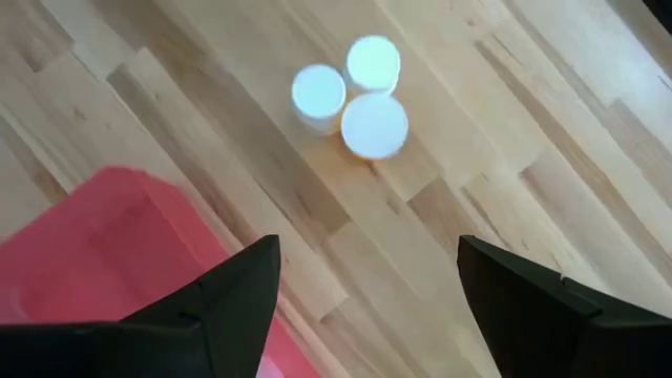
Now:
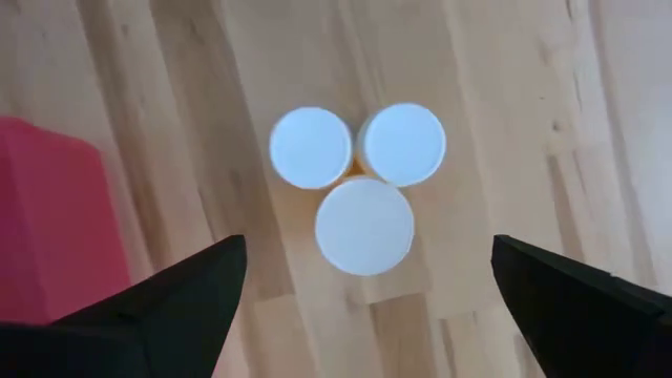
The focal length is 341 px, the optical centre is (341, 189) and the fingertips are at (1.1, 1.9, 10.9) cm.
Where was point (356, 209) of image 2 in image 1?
[364, 115]
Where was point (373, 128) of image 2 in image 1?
[350, 60]
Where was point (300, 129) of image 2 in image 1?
[309, 82]
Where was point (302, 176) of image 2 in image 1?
[323, 109]
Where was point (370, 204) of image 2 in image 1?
[371, 108]
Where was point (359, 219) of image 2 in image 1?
[369, 120]
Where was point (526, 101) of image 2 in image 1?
[442, 15]
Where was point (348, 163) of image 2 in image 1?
[345, 93]
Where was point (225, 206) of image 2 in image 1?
[275, 180]
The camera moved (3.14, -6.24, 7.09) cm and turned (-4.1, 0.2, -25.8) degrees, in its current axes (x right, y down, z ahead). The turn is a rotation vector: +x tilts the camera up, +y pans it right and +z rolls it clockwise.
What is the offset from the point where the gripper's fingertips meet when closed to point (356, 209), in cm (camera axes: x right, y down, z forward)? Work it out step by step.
Same point in image 1: (364, 115)
Lens distortion: small
Corrected for the turn = (364, 115) rotated by (4.1, -0.2, 25.8) degrees = (399, 107)
Shift in y = 107 - 209 = -102 px
Pixels from centre = 107 - 189 = -82 px
Depth = (focal length * move down - pixels from centre * move ahead) / shift = (341 * (-6.24) - (-82) * 7.09) / (-102) = (-2127.84 - (-581.38)) / (-102) = -1546.46 / (-102) = 15.2 cm
Right of the camera = (x - centre x) * depth / focal length = (356 - 341) * 15.2 / 341 = 0.7 cm
Down from the camera = (y - centre y) * depth / focal length = (209 - 189) * 15.2 / 341 = 0.9 cm
From the fingertips = (right, down, depth) - fingertips = (0.7, 0.9, 15.2) - (1.1, 1.9, 10.9) = (-0.4, -1.0, 4.3) cm
Would the fingertips close on that exact spot? no
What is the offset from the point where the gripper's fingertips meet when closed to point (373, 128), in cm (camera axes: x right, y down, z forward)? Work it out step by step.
Same point in image 1: (350, 60)
Lens distortion: small
Corrected for the turn = (350, 60) rotated by (4.1, -0.2, 25.8) degrees = (411, 49)
Shift in y = 49 - 128 = -79 px
Pixels from centre = 49 - 189 = -140 px
Depth = (focal length * move down - pixels from centre * move ahead) / shift = (341 * (-6.24) - (-140) * 7.09) / (-79) = (-2127.84 - (-992.6)) / (-79) = -1135.24 / (-79) = 14.4 cm
Right of the camera = (x - centre x) * depth / focal length = (373 - 341) * 14.4 / 341 = 1.4 cm
Down from the camera = (y - centre y) * depth / focal length = (128 - 189) * 14.4 / 341 = -2.6 cm
From the fingertips = (right, down, depth) - fingertips = (1.4, -2.6, 14.4) - (1.1, 1.9, 10.9) = (0.3, -4.5, 3.5) cm
Would the fingertips close on that exact spot? no
